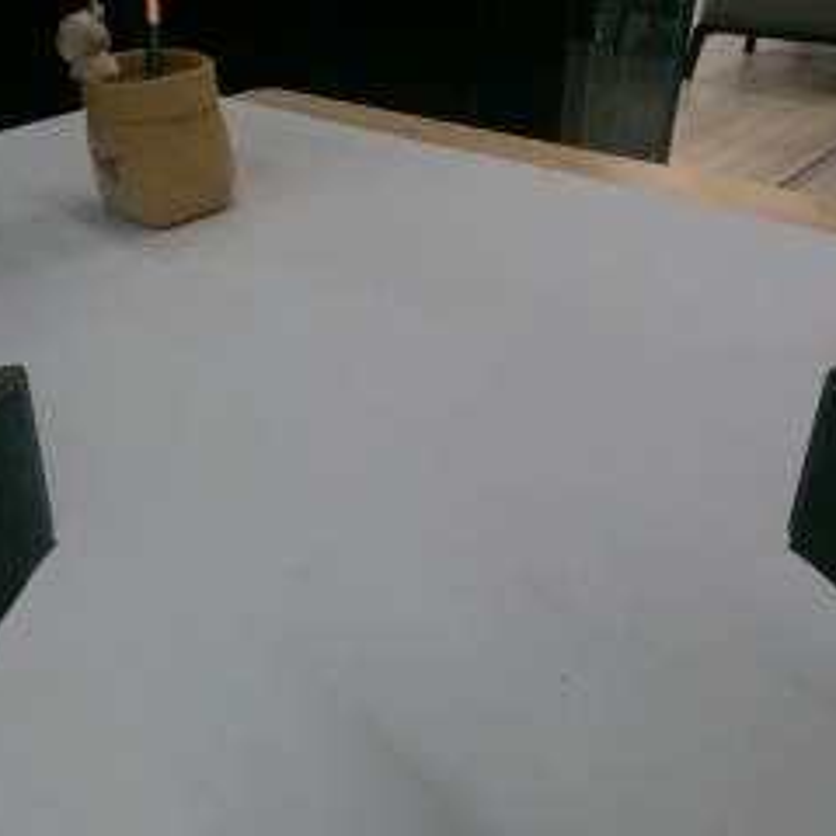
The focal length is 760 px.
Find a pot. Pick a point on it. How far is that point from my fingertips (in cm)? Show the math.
Where the fingertips would meet: pixel (437, 461), depth ≈ 11.2 cm
Pot: pixel (158, 141), depth ≈ 38.5 cm
Ahead = object depth − fingertip depth = 38.5 − 11.2 = 27.3 cm
Right of the fingertips ≈ -12.1 cm
Down from the fingertips ≈ -14.8 cm
Distance = √(ahead² + right² + down²) = √(27.3² + (-12.1)² + (-14.8)²) = 33.3 cm
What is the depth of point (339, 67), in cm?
146.5
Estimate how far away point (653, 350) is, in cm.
28.9
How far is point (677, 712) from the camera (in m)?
0.17
